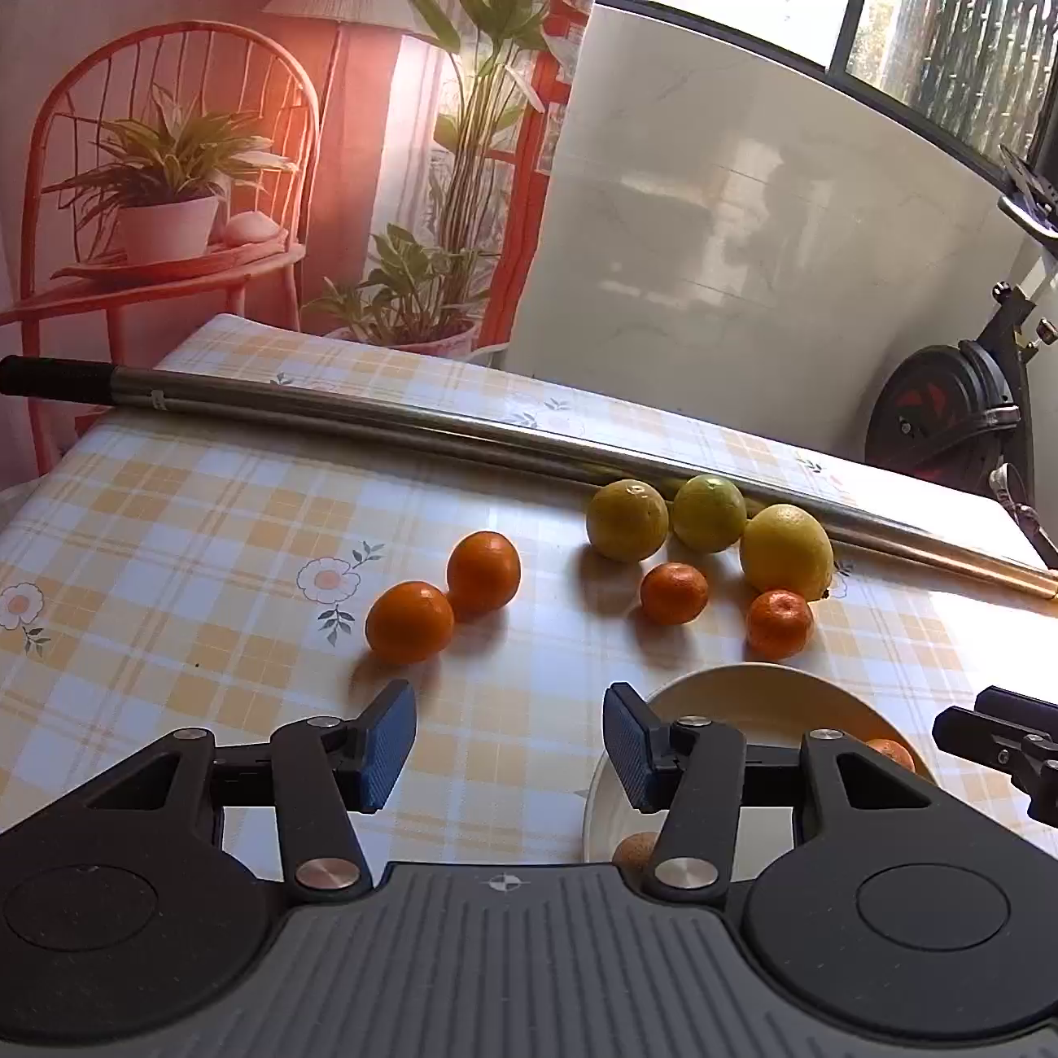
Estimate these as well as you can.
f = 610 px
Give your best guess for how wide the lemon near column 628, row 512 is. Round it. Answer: About 4 cm.
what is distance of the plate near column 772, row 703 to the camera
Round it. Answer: Depth: 27 cm.
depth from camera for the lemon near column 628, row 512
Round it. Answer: I'd say 32 cm.
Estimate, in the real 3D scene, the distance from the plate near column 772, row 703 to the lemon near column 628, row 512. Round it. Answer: Approximately 12 cm.
